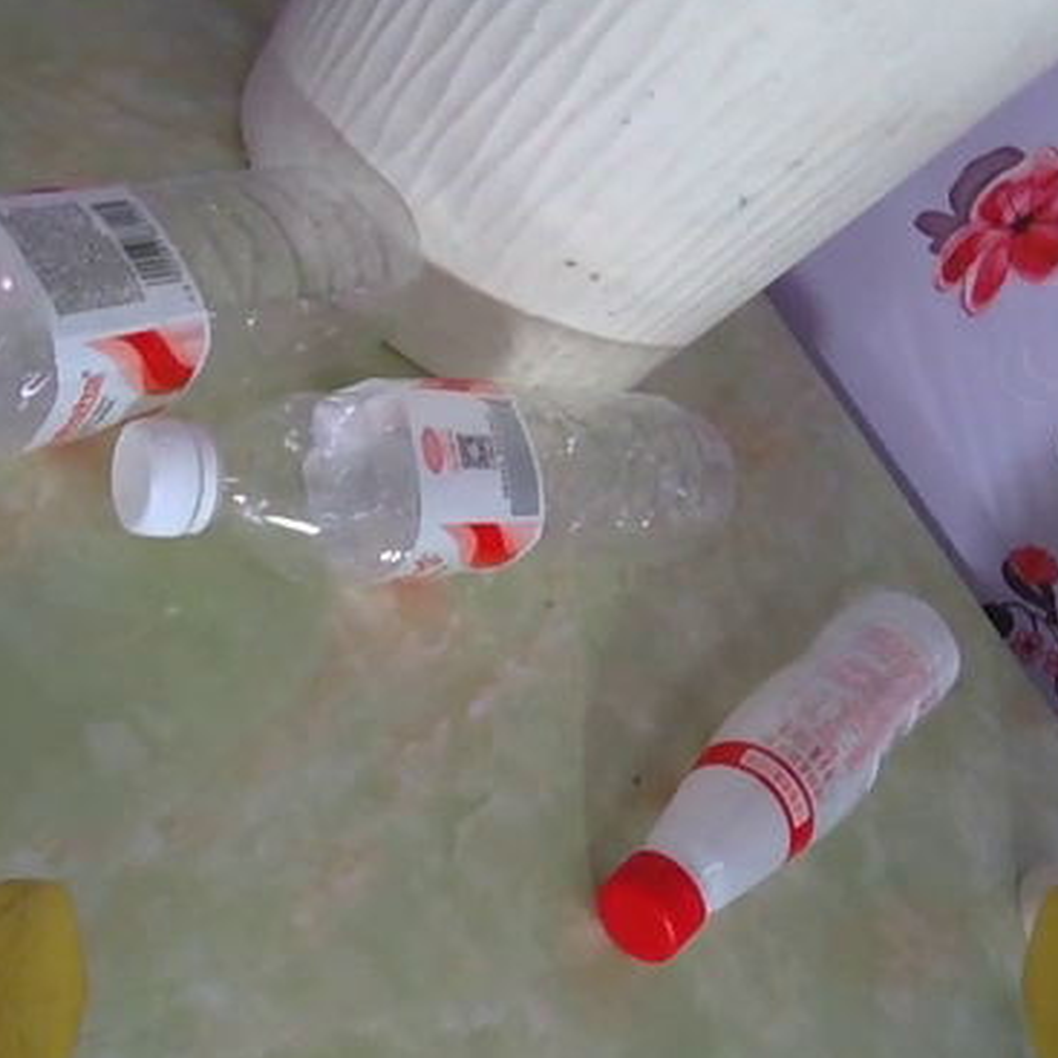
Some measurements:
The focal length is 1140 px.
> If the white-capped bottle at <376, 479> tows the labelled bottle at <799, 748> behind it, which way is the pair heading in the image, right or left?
left
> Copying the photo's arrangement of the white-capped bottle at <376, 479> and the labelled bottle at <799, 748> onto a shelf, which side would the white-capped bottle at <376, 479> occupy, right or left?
left
